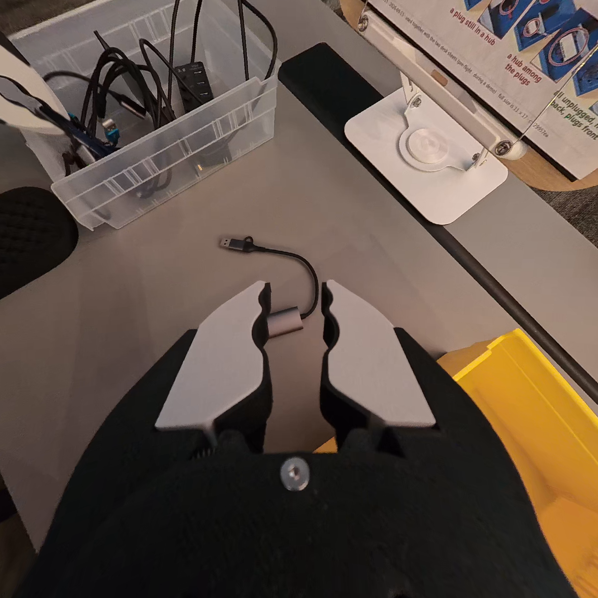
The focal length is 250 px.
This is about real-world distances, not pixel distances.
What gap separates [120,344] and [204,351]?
0.290 metres

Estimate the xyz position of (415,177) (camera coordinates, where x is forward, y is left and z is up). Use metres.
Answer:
(0.374, -0.173, 0.180)

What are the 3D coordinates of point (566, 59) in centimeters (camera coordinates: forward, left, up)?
(18.7, -19.9, 17.9)

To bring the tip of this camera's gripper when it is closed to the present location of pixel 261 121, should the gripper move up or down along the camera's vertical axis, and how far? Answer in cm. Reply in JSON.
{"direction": "up", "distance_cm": 23.7}

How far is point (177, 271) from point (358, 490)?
0.338 meters

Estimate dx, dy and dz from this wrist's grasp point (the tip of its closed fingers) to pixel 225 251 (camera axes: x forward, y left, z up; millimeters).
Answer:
(194, 98, 57)

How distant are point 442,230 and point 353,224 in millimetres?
127

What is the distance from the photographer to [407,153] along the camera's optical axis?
1.244ft

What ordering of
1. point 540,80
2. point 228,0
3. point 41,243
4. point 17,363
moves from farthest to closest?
point 228,0 → point 41,243 → point 17,363 → point 540,80

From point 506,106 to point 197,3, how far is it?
38.8 centimetres

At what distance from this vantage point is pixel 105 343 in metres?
0.305

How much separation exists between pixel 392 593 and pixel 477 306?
0.370 meters

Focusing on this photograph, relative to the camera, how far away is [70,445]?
27.6cm

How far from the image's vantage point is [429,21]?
8.98 inches

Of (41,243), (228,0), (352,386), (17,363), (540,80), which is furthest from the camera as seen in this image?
(228,0)

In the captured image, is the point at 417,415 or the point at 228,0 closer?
the point at 417,415

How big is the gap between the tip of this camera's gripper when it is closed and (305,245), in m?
0.212

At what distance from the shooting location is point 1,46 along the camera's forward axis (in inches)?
9.71

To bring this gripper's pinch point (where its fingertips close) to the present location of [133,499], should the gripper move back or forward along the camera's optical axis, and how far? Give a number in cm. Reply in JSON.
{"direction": "back", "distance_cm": 9.8}

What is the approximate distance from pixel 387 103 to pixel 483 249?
27.9cm

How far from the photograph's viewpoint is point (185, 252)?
0.337 meters

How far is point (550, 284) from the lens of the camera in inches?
13.48

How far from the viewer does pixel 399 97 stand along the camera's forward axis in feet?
1.350

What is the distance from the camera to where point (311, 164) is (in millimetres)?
378

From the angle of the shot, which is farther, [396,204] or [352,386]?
[396,204]

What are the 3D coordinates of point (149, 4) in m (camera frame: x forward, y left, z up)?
(0.330, 0.196, 0.387)

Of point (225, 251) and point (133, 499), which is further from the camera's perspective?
point (225, 251)
